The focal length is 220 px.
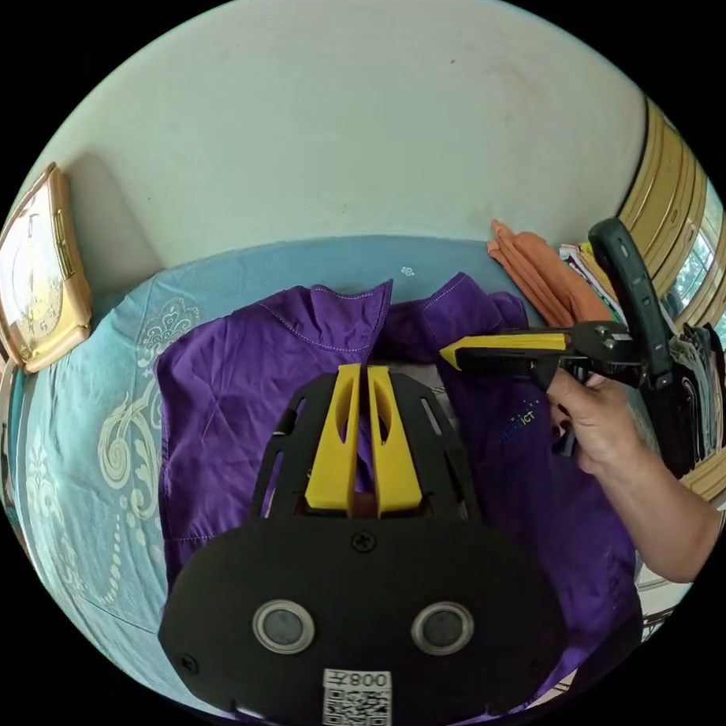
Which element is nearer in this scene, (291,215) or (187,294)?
(187,294)

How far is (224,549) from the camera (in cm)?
3.9

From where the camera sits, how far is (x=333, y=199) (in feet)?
1.214

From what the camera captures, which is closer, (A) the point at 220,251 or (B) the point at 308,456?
(B) the point at 308,456

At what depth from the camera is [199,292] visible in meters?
0.296

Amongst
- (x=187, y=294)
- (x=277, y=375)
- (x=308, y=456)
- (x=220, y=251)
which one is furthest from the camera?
(x=220, y=251)

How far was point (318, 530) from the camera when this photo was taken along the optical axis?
0.152ft

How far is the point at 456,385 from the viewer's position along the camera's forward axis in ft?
0.796

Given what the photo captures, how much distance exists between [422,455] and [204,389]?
0.730ft

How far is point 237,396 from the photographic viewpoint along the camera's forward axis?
7.82 inches

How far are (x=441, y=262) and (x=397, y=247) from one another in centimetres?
9.5

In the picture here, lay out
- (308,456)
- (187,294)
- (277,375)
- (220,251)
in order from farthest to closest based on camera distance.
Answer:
(220,251) → (187,294) → (277,375) → (308,456)

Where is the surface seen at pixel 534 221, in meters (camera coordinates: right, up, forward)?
(0.585, 0.497, 0.534)

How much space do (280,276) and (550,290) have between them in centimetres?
53.6

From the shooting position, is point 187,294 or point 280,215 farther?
point 280,215

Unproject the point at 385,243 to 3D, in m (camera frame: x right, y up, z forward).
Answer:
(0.046, 0.244, 0.418)

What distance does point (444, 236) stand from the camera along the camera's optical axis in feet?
1.630

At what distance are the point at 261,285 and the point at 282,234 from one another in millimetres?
160

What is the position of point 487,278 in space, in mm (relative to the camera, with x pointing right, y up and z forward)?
(267, 184, 416)

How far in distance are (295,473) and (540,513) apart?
0.938 feet

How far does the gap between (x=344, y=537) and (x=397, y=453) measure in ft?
0.118

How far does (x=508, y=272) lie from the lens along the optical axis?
432 millimetres

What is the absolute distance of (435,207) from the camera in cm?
43.8
